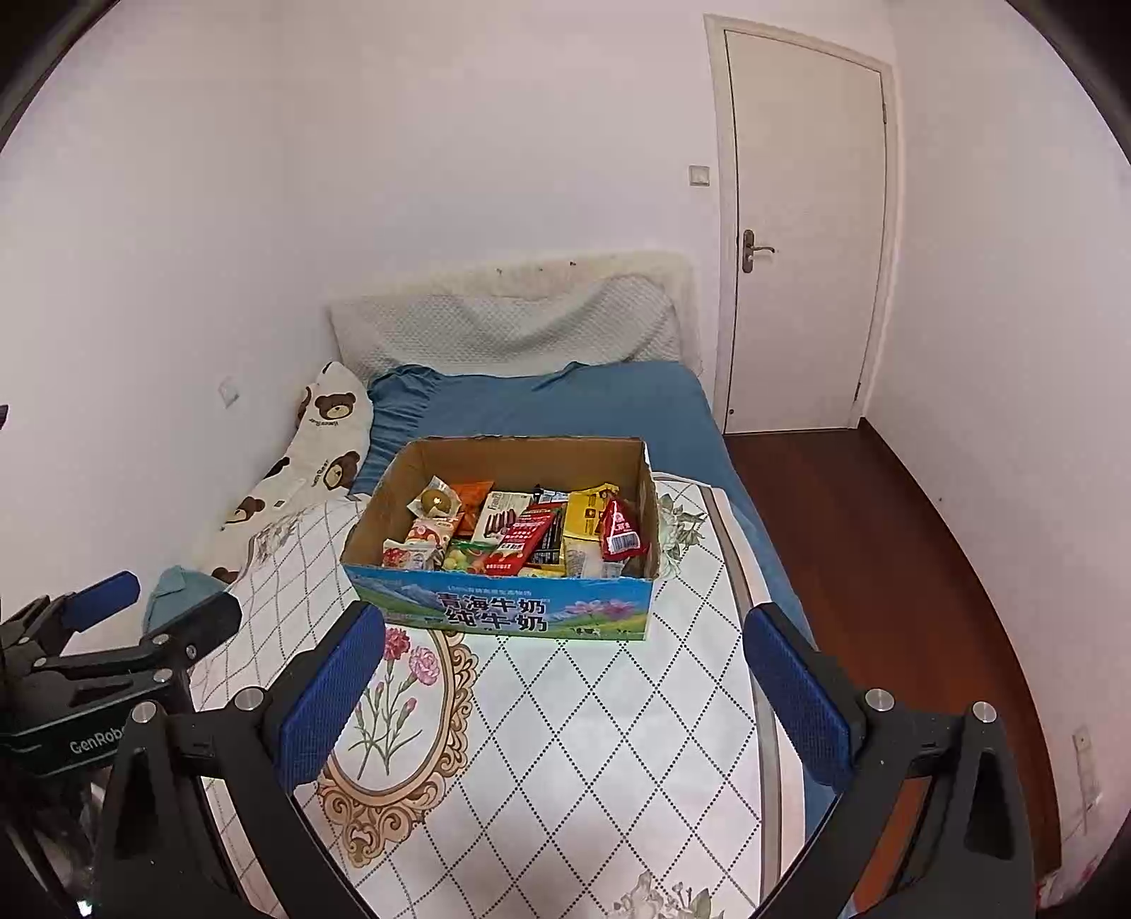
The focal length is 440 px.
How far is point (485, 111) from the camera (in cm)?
113.4
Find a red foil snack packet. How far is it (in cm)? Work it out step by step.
Location: (622, 541)
Opposite edges: (603, 511), (628, 558)
Size in the image = √((628 − 603)² + (558 − 511)²) = 53 px
True size ≈ 5.7 cm
Distance from the camera = focal length × true size / size in the image = 440 × 5.7 / 53 = 47.3 cm
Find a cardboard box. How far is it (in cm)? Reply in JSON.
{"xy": [551, 607], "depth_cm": 41.2}
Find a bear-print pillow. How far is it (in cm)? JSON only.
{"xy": [324, 457], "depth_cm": 129.0}
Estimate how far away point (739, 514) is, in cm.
63.9
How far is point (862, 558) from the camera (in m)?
1.343
